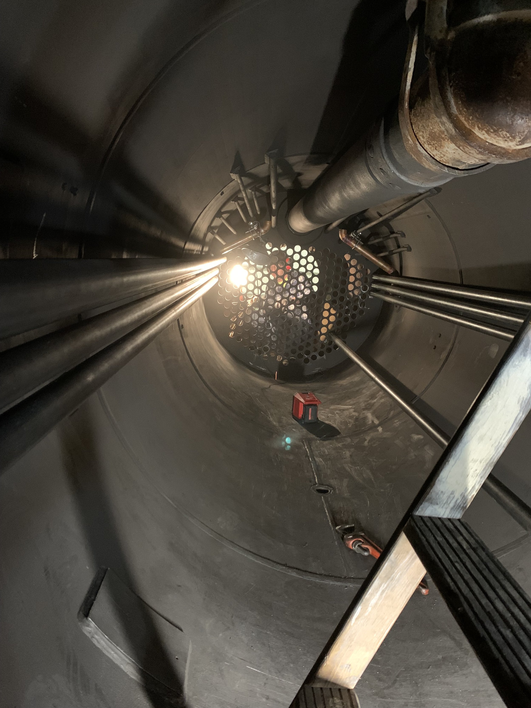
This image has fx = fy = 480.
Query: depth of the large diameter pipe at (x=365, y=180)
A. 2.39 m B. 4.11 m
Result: A.
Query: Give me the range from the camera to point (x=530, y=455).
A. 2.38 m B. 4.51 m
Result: A.
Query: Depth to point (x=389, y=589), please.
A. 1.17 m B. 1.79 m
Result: B.
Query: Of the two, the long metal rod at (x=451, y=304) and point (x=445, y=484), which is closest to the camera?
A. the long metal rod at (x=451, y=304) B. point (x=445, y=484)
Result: B.
